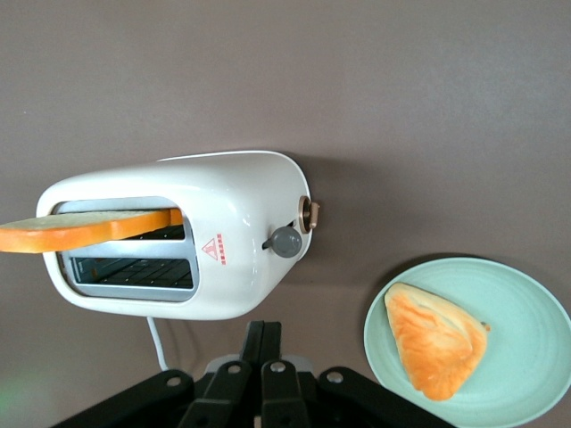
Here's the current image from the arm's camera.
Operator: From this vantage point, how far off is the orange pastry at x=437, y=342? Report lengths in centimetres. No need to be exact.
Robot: 33 cm or so.
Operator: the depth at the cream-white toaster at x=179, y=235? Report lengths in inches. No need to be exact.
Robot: That's 11 in.
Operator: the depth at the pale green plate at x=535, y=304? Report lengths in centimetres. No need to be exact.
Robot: Approximately 33 cm.
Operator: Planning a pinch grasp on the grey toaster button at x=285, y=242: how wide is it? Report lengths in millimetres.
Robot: Looks like 24 mm.
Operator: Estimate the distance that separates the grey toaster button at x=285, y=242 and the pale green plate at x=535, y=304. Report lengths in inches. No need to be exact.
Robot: Roughly 10 in.
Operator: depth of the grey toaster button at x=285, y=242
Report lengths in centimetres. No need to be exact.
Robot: Estimated at 26 cm.
